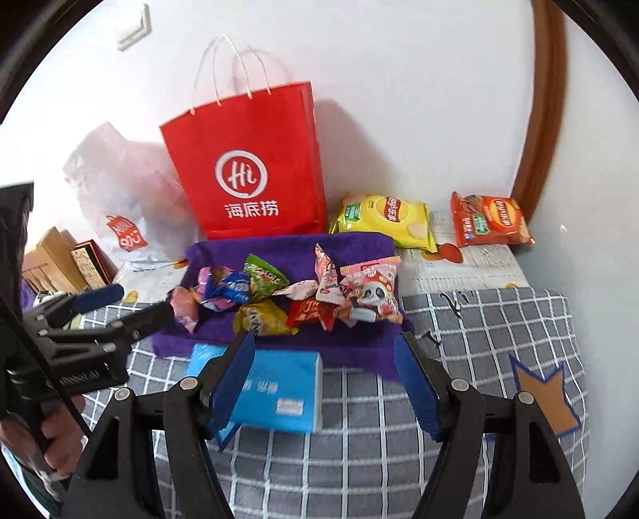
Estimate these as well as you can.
If you measured from the camera, would point (281, 173) or point (171, 185) be closer? Answer: point (281, 173)
For point (485, 304) and point (507, 407), whose distance to the camera is larger? Answer: point (485, 304)
What's the distance between point (507, 407) and point (338, 133)? Roughly is fine. Say it as you would aloud. Answer: forty-five centimetres
How distant is point (171, 185) from point (178, 282)? Roughly is fine. Say it as you would aloud. Answer: nineteen centimetres
Could you tell me how far apart point (212, 210) and point (281, 173) really are? Roughly is fine. Say it as you would aloud. Answer: fifteen centimetres
Find out if point (338, 133) is farther than 60 centimetres from the camera
Write 1 for yes and 0 for no. Answer: 0
How far does the camera sit from point (178, 282)? Roughly is fine. Say it as you would aloud. Answer: forty-one centimetres
distance camera point (212, 210)
Roughly is fine. Say it as you would aloud. Answer: thirty-nine centimetres
